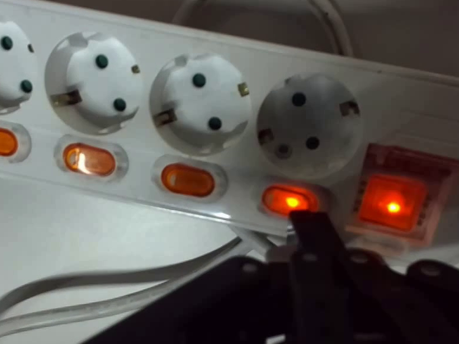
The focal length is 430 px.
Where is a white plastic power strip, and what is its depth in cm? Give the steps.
Position in the image: (386, 105)
Edge pixels: (157, 206), (190, 29)
Size in the image = √((190 − 157)² + (206 − 29)²) = 180 px
Actual size ≈ 7.2 cm
Depth = focal length × actual size ÷ size in the image = 430 × 7.2 ÷ 180 = 17.2 cm
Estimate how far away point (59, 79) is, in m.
0.178
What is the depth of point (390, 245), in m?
0.176
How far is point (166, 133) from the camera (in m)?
0.176
